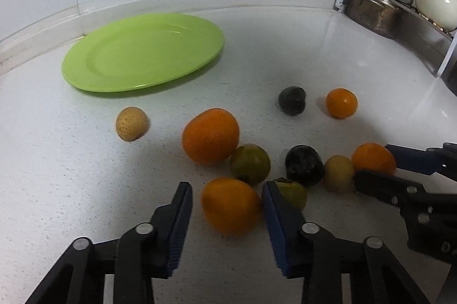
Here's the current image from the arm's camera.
Input: For a 1 in opening, is the orange at 210,138 narrow enough? (yes/no)
Output: No.
Input: How far away does the green fruit at 250,164 sit from the point where this was shot, in inches? Digits only.
Output: 5.5
Input: checking depth order, the orange at 210,138 or the green plate nearer the camera?
Output: orange
